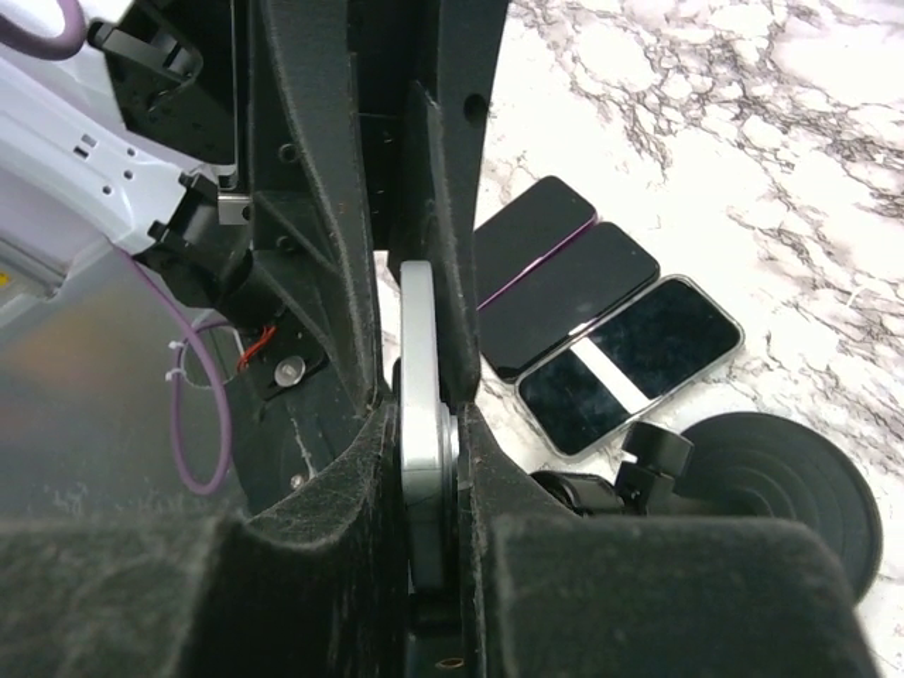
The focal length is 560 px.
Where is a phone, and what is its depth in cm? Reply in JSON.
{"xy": [670, 335], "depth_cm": 38.2}
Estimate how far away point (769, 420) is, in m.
0.316
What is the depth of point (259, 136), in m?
0.157
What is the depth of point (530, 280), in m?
0.445
